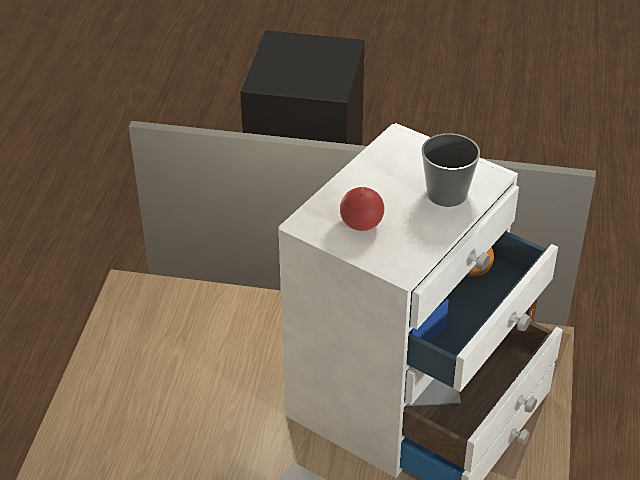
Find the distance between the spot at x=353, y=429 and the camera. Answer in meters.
2.00

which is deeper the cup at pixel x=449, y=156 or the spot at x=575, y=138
spot at x=575, y=138

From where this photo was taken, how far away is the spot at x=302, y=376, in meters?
2.00

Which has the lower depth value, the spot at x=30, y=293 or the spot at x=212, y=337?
spot at x=212, y=337

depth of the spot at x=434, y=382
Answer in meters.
2.02

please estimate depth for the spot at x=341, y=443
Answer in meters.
2.04

